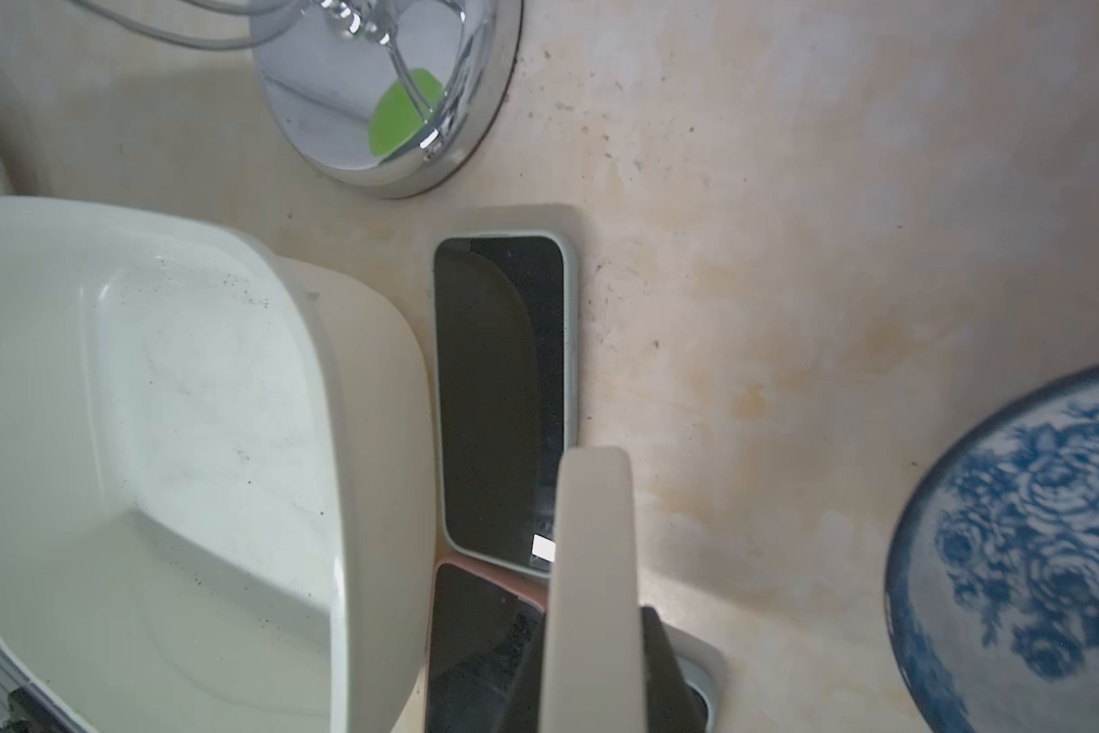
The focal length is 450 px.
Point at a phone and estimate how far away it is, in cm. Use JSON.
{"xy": [504, 276], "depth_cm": 20.5}
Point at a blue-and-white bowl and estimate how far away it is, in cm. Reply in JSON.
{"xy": [1072, 566], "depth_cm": 14.1}
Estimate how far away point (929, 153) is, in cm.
14.7
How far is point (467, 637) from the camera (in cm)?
24.2
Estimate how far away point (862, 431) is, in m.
0.166
